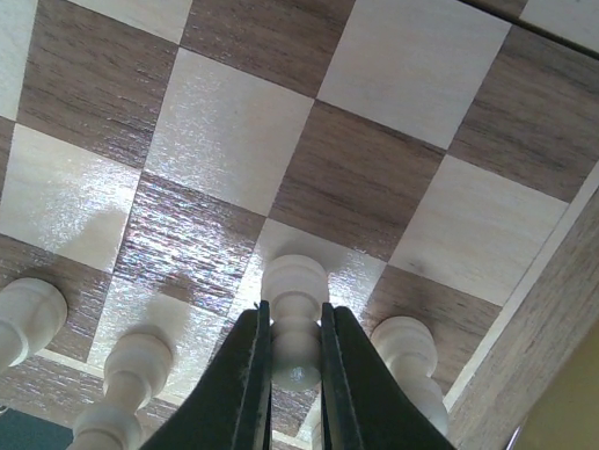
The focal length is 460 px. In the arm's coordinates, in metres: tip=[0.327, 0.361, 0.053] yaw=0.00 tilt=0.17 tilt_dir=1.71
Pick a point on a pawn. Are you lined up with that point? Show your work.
Pawn: pixel (294, 281)
Going straight down, the gripper lands at: (294, 330)
Offset right in the image ~ 0.000 m
Offset up in the image ~ 0.007 m
Image right, in the arm's axes = (cos(yaw), sin(yaw)) = (cos(0.00), sin(0.00)) = (1.000, 0.000)
Image up, in the arm's axes = (-sin(yaw), cos(yaw)) = (0.000, 1.000)
Move = offset right * image right + offset up * image up = 0.000 * (1.000, 0.000) + 0.007 * (0.000, 1.000) = (0.000, 0.007) m
Goal = tip + move = (0.327, 0.361) + (0.000, 0.007) = (0.327, 0.368) m
Length of the move = sqrt(0.000**2 + 0.007**2) = 0.007 m
Lined up (within 0.02 m)? 0.007 < 0.02, so yes
